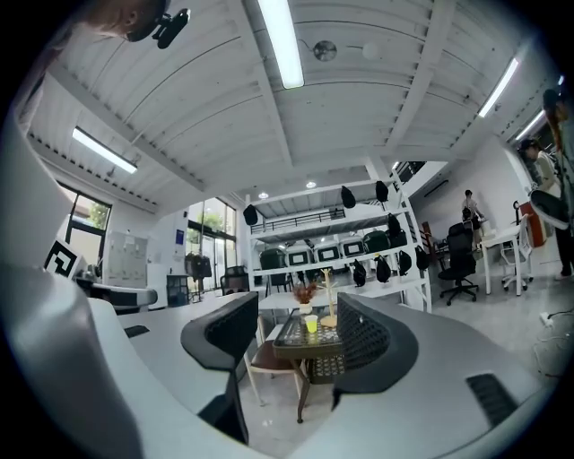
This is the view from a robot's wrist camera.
Prompt: Not the pixel distance, the real one: how far is the yellow cup at column 310, row 324 from the table at column 290, row 341?
Response: Looks like 0.14 m.

Prompt: How long would a straight line from pixel column 176, row 250 to the mug tree at column 329, row 321 be?
Response: That's roughly 4.36 m.

Prompt: Where along the depth axis is the mug tree at column 329, row 321, counting from the camera?
Response: 0.71 m, roughly.

Prompt: What is the direct line distance between pixel column 324, row 145 and pixel column 204, row 163?
Response: It's about 2.12 m.

Prompt: Let me know the depth of the table at column 290, row 341.
Response: 0.58 m, roughly.

Prompt: distance pixel column 410, row 305 and pixel column 224, row 177
Response: approx 3.82 m

Prompt: Give an estimate of the distance between pixel column 275, row 149 and pixel column 190, row 213.
Response: roughly 3.92 m

